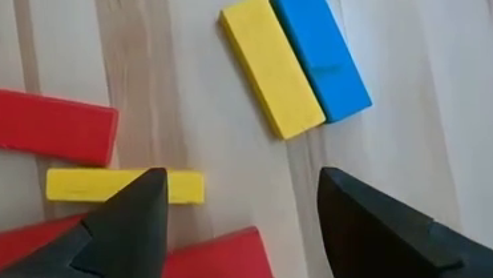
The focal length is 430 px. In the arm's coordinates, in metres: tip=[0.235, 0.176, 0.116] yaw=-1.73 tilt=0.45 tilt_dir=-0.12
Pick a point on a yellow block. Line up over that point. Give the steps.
Yellow block: pixel (249, 17)
Going straight down, the gripper lands at: (223, 168)
Offset right in the image ≈ 0.013 m
Offset up in the image ≈ 0.077 m
Image right, in the arm's axes = (cos(yaw), sin(yaw)) = (cos(-1.73), sin(-1.73)) = (-0.159, -0.987)
Image up, in the arm's axes = (-sin(yaw), cos(yaw)) = (0.987, -0.159)
Move = offset right × image right + offset up × image up = 0.013 × (-0.159, -0.987) + 0.077 × (0.987, -0.159) = (0.074, -0.025) m
Goal = tip + move = (0.235, 0.176) + (0.074, -0.025) = (0.309, 0.151) m
Distance to move = √(0.074² + (-0.025)²) = 0.078 m
Lined up before moving (within 0.02 m)? 0.078 ≥ 0.02, so no
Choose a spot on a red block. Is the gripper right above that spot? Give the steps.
Red block: pixel (5, 119)
Going straight down, the gripper lands at: (223, 168)
Offset right in the image ≈ -0.109 m
Offset up in the image ≈ 0.024 m
Image right, in the arm's axes = (cos(yaw), sin(yaw)) = (cos(-1.73), sin(-1.73)) = (-0.159, -0.987)
Image up, in the arm's axes = (-sin(yaw), cos(yaw)) = (0.987, -0.159)
Move = offset right × image right + offset up × image up = -0.109 × (-0.159, -0.987) + 0.024 × (0.987, -0.159) = (0.041, 0.104) m
Goal = tip + move = (0.235, 0.176) + (0.041, 0.104) = (0.276, 0.280) m
Distance to move = √(0.041² + 0.104²) = 0.112 m
Lined up (within 0.02 m)? 0.112 ≥ 0.02, so no
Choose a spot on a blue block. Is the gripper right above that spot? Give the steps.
Blue block: pixel (298, 0)
Going straight down, the gripper lands at: (223, 168)
Offset right in the image ≈ 0.038 m
Offset up in the image ≈ 0.086 m
Image right, in the arm's axes = (cos(yaw), sin(yaw)) = (cos(-1.73), sin(-1.73)) = (-0.159, -0.987)
Image up, in the arm's axes = (-sin(yaw), cos(yaw)) = (0.987, -0.159)
Move = offset right × image right + offset up × image up = 0.038 × (-0.159, -0.987) + 0.086 × (0.987, -0.159) = (0.079, -0.051) m
Goal = tip + move = (0.235, 0.176) + (0.079, -0.051) = (0.314, 0.125) m
Distance to move = √(0.079² + (-0.051)²) = 0.094 m
Lined up (within 0.02 m)? 0.094 ≥ 0.02, so no
